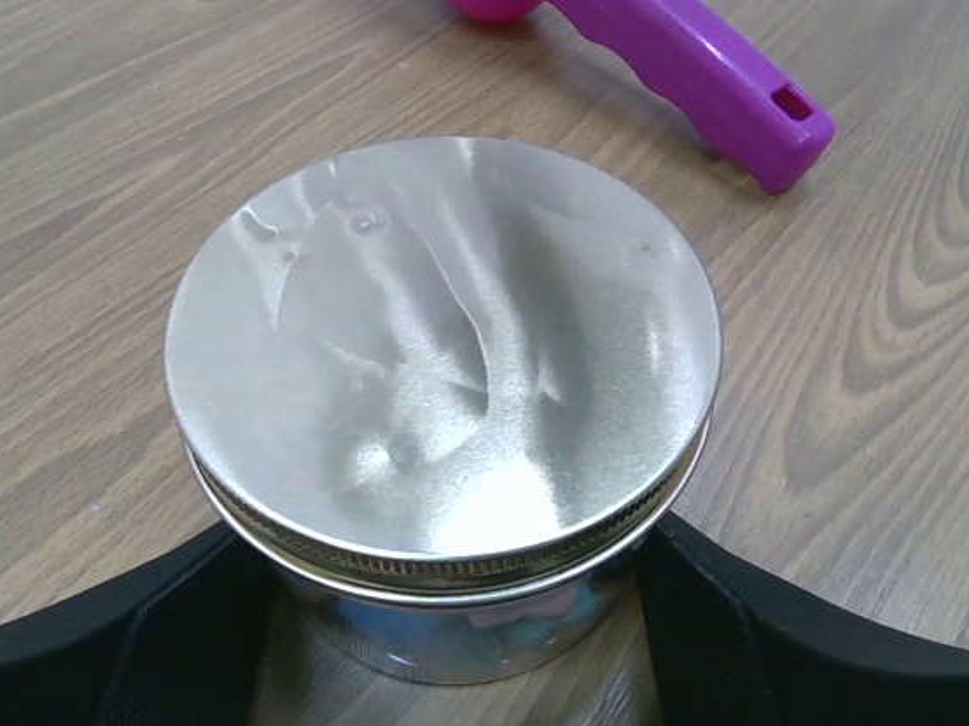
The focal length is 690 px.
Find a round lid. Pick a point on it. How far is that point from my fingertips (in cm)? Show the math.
Where the fingertips would meet: at (458, 514), depth ≈ 14.9 cm
Round lid: at (441, 354), depth ≈ 9.5 cm
Forward = object depth - fingertip depth = 9.5 - 14.9 = -5.4 cm
Right of the fingertips ≈ 0.0 cm
Down from the fingertips ≈ -2.9 cm
Distance = √(forward² + right² + down²) = √((-5.4)² + 0.0² + (-2.9)²) = 6.1 cm
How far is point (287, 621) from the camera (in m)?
0.144
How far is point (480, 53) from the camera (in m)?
0.256
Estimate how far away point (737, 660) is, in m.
0.088
